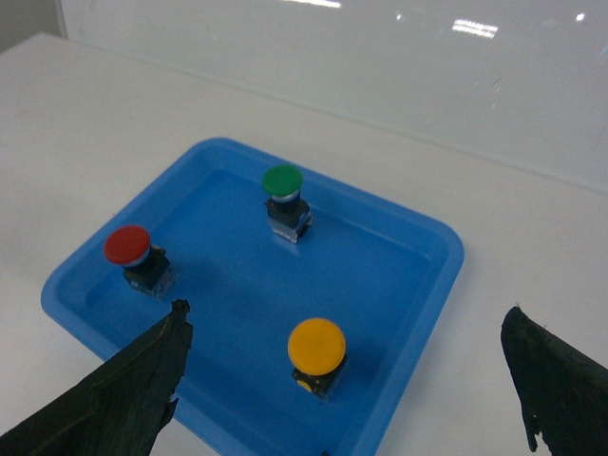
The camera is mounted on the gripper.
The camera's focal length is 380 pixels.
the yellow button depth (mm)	249
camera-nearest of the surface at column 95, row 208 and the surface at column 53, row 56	surface at column 95, row 208
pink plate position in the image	no pink plate in this image
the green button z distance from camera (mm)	342
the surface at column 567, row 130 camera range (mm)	403
